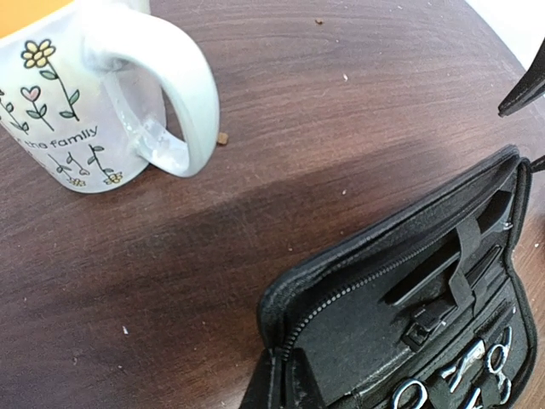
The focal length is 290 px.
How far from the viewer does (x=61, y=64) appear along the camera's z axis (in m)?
0.07

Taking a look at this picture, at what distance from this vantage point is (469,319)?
0.17 meters

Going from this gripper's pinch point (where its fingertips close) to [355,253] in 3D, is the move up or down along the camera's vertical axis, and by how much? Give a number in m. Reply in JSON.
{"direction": "up", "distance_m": 0.039}

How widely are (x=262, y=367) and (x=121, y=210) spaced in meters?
0.13

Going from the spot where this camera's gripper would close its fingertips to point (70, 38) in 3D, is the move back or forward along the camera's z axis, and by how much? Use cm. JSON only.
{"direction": "back", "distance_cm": 3.3}

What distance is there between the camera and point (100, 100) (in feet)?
0.30

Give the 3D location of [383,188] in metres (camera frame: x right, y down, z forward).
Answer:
(0.075, -0.017, 0.198)

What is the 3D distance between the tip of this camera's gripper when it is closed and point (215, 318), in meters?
0.07

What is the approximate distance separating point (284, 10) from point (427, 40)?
0.20m

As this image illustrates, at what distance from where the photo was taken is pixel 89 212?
5.86 inches

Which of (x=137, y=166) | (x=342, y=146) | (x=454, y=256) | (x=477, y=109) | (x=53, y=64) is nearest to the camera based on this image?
(x=53, y=64)

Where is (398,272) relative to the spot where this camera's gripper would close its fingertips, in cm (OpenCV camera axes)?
(4.9, -2.8, 2.0)

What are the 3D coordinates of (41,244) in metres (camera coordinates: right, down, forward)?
(-0.148, 0.019, 0.135)

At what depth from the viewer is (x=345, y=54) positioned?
0.789 ft

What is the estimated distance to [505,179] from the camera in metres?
0.13

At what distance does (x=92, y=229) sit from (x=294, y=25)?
0.25 m

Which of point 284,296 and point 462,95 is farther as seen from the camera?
point 462,95

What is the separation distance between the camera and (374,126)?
0.22m

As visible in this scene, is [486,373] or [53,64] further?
[486,373]

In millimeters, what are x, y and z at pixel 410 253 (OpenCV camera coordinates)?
(48, 15, 98)

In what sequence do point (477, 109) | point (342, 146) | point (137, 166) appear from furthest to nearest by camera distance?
1. point (477, 109)
2. point (342, 146)
3. point (137, 166)

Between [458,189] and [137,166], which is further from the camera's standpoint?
[137,166]

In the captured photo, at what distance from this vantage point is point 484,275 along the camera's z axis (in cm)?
17.3

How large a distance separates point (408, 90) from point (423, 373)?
0.24 meters

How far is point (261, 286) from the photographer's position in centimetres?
15.8

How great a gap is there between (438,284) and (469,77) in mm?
319

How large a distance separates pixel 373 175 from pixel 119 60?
0.17m
